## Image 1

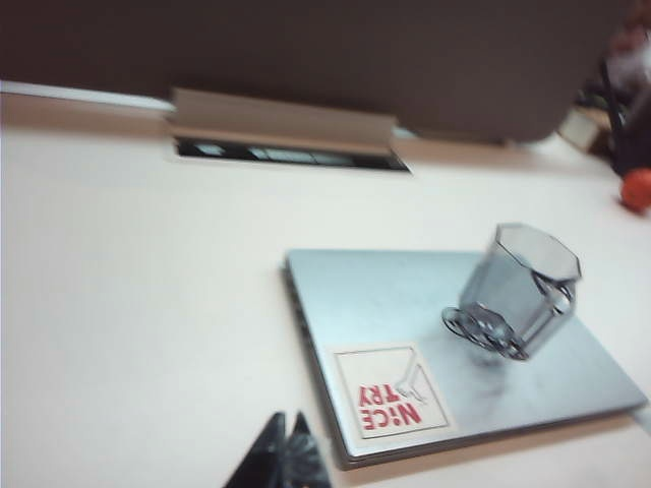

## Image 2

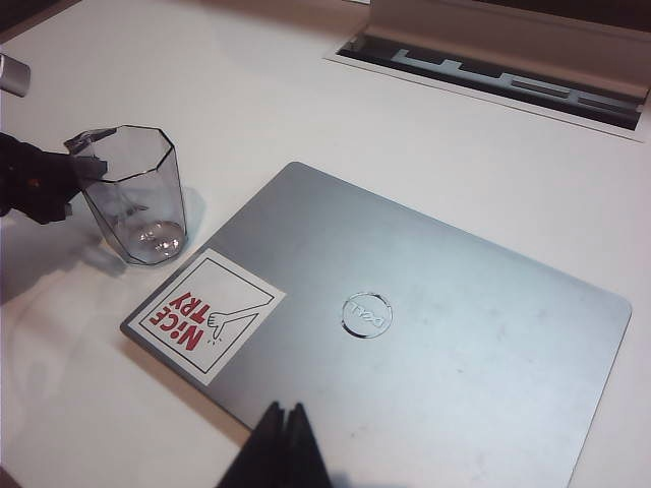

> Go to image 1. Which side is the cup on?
right
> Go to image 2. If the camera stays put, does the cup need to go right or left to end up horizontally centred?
right
